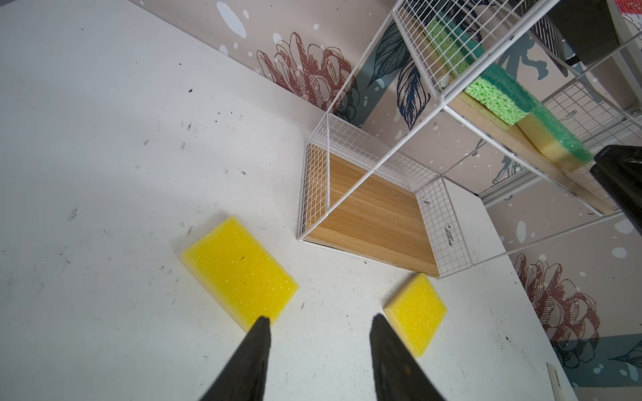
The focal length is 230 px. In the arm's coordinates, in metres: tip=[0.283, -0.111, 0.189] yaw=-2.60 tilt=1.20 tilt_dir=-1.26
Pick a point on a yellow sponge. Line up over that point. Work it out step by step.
Yellow sponge: at (239, 274)
Spot straight below the gripper: (221, 361)
Offset right in the picture ≈ -0.004 m
Offset up in the picture ≈ 0.070 m
Picture right, in the arm's axes = (cos(yaw), sin(yaw)) = (cos(-2.60), sin(-2.60)) = (-0.857, -0.516)
Picture up, in the arm's axes = (-sin(yaw), cos(yaw)) = (0.516, -0.857)
Move = offset right × picture right + offset up × picture up = -0.004 × (-0.857, -0.516) + 0.070 × (0.516, -0.857) = (0.040, -0.058) m
Target = tip + move = (0.283, -0.111) + (0.040, -0.058) = (0.323, -0.169) m
Distance to move = √(0.040² + (-0.058)²) = 0.070 m
Lined up to begin with (within 0.02 m)? 0.070 ≥ 0.02, so no
